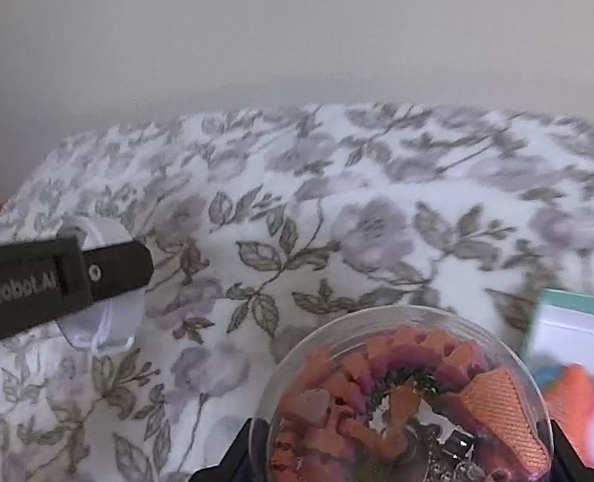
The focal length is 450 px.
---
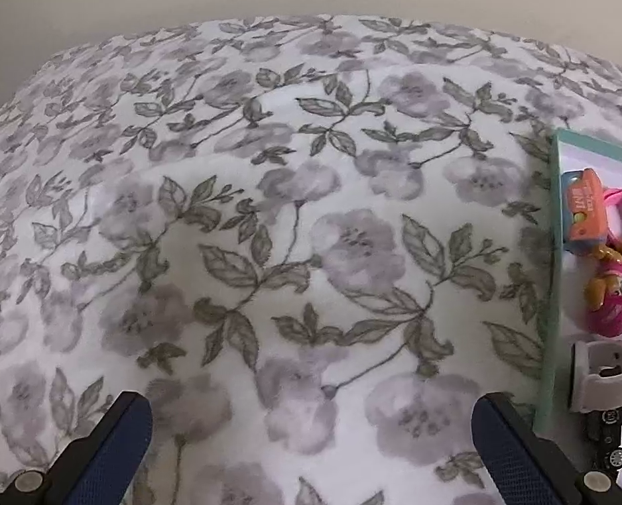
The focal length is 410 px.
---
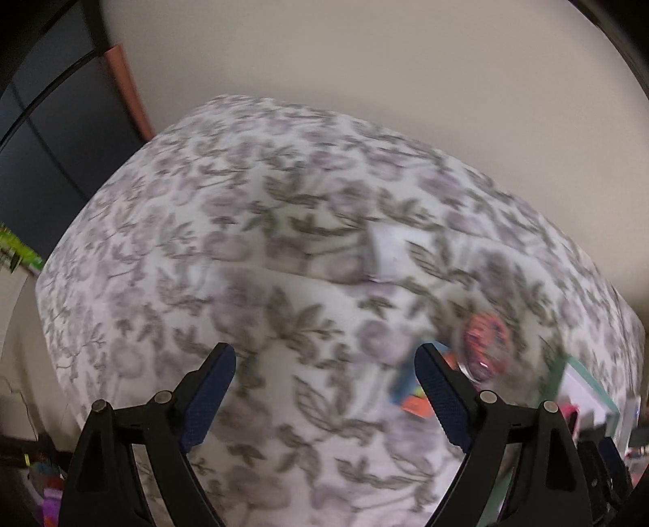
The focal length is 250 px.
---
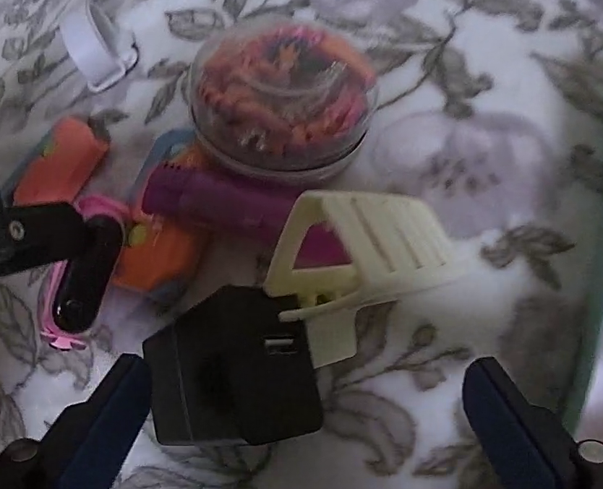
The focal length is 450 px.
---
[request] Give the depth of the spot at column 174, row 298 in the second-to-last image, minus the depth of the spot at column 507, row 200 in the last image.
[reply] 0.102 metres
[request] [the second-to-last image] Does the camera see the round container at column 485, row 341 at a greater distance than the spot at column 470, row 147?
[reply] nope
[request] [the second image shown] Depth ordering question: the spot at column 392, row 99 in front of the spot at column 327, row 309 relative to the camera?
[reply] nope
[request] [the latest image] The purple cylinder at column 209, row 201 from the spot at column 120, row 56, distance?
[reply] roughly 0.140 metres
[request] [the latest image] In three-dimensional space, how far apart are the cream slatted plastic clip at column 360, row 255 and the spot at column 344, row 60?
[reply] roughly 0.087 metres
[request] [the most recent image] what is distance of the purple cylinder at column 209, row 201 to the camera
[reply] roughly 0.149 metres
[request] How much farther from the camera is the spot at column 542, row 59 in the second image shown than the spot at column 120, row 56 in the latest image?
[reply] 0.180 metres
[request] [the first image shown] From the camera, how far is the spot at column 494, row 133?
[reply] roughly 0.383 metres
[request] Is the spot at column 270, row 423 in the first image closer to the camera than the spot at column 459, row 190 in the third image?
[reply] yep
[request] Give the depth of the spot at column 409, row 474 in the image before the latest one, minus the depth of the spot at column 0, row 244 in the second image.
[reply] -0.186 metres
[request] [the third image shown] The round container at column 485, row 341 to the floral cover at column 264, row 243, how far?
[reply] roughly 0.251 metres
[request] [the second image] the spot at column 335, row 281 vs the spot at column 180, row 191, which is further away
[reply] the spot at column 180, row 191
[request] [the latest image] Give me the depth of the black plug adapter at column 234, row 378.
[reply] roughly 0.105 metres
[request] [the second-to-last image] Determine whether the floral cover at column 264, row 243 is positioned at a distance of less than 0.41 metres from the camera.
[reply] yep
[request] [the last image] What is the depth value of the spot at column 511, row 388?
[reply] roughly 0.089 metres
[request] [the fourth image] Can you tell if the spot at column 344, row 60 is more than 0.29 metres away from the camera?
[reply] nope
